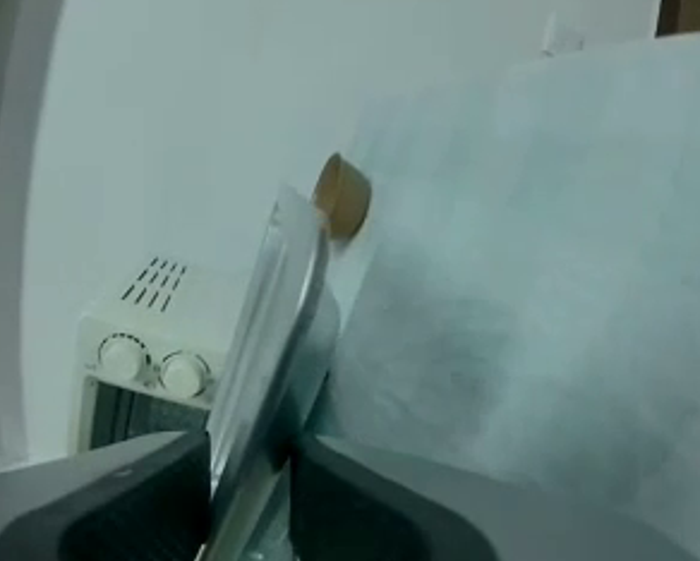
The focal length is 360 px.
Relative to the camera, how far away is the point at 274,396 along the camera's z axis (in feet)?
0.324

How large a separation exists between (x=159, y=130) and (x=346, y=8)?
363 millimetres

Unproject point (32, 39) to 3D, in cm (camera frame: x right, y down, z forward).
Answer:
(-51.4, -41.5, 38.7)

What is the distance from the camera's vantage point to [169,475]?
0.254ft

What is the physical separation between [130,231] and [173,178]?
0.379ft

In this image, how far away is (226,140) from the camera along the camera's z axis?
0.513 meters

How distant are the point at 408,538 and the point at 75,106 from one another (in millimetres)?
679

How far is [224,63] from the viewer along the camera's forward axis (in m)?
0.484

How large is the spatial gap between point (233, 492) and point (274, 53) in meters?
0.583

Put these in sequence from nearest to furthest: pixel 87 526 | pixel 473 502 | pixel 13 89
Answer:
pixel 87 526 → pixel 473 502 → pixel 13 89

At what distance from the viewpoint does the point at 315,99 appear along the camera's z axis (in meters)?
0.530

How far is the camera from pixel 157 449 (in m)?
0.082

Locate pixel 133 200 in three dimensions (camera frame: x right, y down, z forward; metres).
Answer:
(-0.342, -0.129, 0.502)

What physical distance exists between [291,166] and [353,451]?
0.507m

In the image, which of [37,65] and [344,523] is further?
[37,65]

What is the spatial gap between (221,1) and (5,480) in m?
0.650

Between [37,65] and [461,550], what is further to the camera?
[37,65]

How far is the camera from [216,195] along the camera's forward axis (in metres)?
0.532

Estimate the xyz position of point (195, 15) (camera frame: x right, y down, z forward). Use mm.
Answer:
(-225, -424, 456)

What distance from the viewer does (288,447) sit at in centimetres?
10.4

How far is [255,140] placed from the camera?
0.523 meters

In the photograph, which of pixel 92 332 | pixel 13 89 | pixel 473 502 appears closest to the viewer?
pixel 473 502
